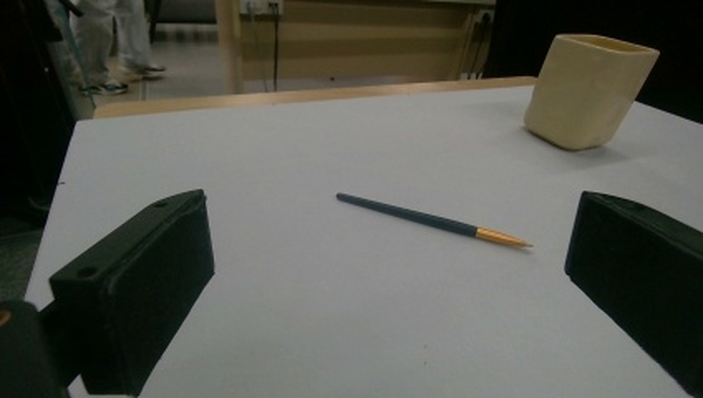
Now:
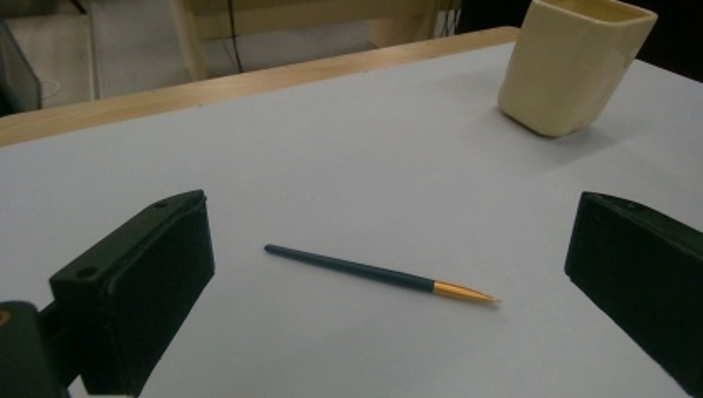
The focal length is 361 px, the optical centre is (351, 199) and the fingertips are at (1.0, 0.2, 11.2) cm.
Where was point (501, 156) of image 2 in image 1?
[528, 160]
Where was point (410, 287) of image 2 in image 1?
[455, 232]
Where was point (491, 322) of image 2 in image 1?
[525, 261]
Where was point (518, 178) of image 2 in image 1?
[543, 175]
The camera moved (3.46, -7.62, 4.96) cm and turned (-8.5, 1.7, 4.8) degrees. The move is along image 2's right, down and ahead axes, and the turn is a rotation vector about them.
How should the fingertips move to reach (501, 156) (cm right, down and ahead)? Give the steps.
Same point in image 1: (528, 160)
Lens distortion: small
Corrected for the turn = (528, 160) rotated by (8.5, -1.7, -4.8) degrees = (514, 91)
Disparity in y = 91 − 156 = -65 px
Pixels from centre = 91 − 199 = -108 px
Depth = (focal length × move down − pixels from centre × move ahead) ÷ disparity = (361 × (-7.62) − (-108) × 4.96) ÷ (-65) = (-2750.82 − (-535.68)) ÷ (-65) = -2215.14 ÷ (-65) = 34.1 cm
Right of the camera = (x − centre x) × depth ÷ focal length = (501 − 351) × 34.1 ÷ 361 = 14.2 cm
Down from the camera = (y − centre y) × depth ÷ focal length = (156 − 199) × 34.1 ÷ 361 = -4.1 cm
From the fingertips = (right, down, depth) − fingertips = (14.2, -4.1, 34.1) − (1.0, 0.2, 11.2) = (13.2, -4.3, 22.9) cm
If I closed now, would that point be between the fingertips? no
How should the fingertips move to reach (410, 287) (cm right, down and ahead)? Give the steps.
Same point in image 1: (455, 232)
Lens distortion: small
Corrected for the turn = (455, 232) rotated by (8.5, -1.7, -4.8) degrees = (444, 170)
Disparity in y = 170 − 287 = -117 px
Pixels from centre = 170 − 199 = -29 px
Depth = (focal length × move down − pixels from centre × move ahead) ÷ disparity = (361 × (-7.62) − (-29) × 4.96) ÷ (-117) = (-2750.82 − (-143.84)) ÷ (-117) = -2606.98 ÷ (-117) = 22.3 cm
Right of the camera = (x − centre x) × depth ÷ focal length = (410 − 351) × 22.3 ÷ 361 = 3.6 cm
Down from the camera = (y − centre y) × depth ÷ focal length = (287 − 199) × 22.3 ÷ 361 = 5.4 cm
From the fingertips = (right, down, depth) − fingertips = (3.6, 5.4, 22.3) − (1.0, 0.2, 11.2) = (2.6, 5.2, 11.1) cm
If I closed now, would that point be between the fingertips? no
